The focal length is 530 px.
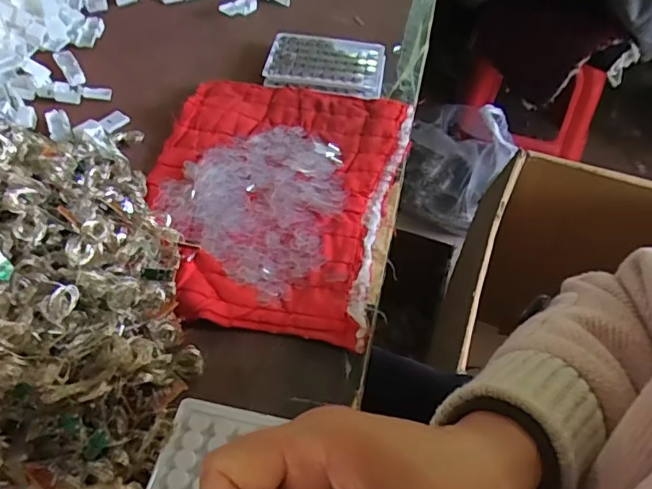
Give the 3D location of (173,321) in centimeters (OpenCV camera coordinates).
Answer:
(-10.6, 5.3, 36.8)

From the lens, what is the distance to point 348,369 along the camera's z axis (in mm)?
375

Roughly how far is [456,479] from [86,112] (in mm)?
536

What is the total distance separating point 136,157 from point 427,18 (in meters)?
0.430

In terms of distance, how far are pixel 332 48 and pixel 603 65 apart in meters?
0.868

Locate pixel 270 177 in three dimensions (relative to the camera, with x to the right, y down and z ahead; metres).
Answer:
(-0.051, -0.061, 0.486)

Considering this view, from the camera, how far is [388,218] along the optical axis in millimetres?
474

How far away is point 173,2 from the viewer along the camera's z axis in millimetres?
739

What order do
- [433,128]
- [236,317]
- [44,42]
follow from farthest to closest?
1. [433,128]
2. [44,42]
3. [236,317]

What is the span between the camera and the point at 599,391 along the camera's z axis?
0.260 metres

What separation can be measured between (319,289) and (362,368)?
6.9 centimetres

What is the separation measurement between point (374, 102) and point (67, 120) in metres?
0.315

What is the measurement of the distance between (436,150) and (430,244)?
1.806 ft

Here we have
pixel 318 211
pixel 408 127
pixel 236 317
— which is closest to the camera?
pixel 236 317

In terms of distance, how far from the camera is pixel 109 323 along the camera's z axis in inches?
12.54

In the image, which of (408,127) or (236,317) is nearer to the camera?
(236,317)

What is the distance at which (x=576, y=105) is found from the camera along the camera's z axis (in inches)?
50.79

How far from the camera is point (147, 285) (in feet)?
1.196

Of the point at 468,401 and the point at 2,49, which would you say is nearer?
the point at 468,401

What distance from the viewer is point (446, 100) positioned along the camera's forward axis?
1583 mm

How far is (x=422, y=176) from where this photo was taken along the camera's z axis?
4.718 ft

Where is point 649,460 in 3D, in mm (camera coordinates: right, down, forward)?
(128, 85, 209)

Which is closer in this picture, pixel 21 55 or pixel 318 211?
pixel 318 211
